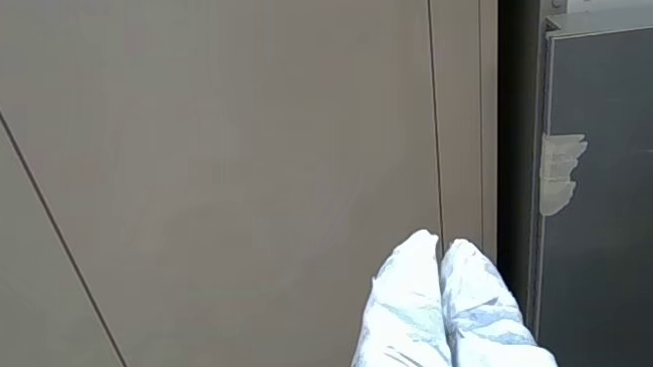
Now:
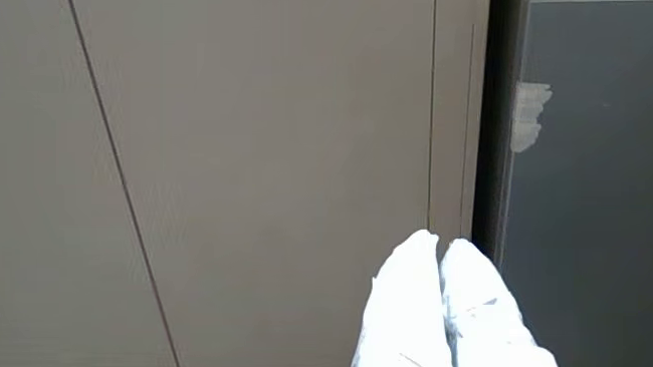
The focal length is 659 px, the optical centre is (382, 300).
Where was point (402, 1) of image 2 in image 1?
[390, 49]
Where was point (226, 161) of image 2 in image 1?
[201, 252]
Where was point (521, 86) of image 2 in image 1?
[549, 140]
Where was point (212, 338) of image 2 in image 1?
out of view
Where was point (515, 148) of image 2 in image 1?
[545, 212]
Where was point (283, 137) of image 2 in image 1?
[265, 219]
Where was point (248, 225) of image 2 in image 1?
[236, 317]
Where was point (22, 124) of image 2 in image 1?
out of view
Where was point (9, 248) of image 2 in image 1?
out of view
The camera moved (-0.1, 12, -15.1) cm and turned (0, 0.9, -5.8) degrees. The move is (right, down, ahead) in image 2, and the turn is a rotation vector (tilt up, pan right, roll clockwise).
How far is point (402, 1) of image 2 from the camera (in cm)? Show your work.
Same point in image 1: (390, 49)
Lens distortion: small
Without the rotation = (390, 49) rotated by (0, -0.9, 5.8) degrees = (405, 51)
Parallax in y = 51 - 1 = 50 px
Pixels from centre = 51 - 300 = -249 px
Depth = (focal length × move down - pixels from centre × move ahead) / parallax = (659 × 12 - (-249) × (-15.1)) / 50 = (7908 - 3759.9) / 50 = 4148.1 / 50 = 83.0 cm
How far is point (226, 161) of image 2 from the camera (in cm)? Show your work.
Same point in image 1: (201, 252)
Lens distortion: small
Without the rotation = (201, 252) rotated by (0, -0.9, 5.8) degrees = (196, 233)
Parallax in y = 233 - 161 = 72 px
Pixels from centre = 233 - 300 = -67 px
Depth = (focal length × move down - pixels from centre × move ahead) / parallax = (659 × 12 - (-67) × (-15.1)) / 72 = (7908 - 1011.7) / 72 = 6896.3 / 72 = 95.8 cm
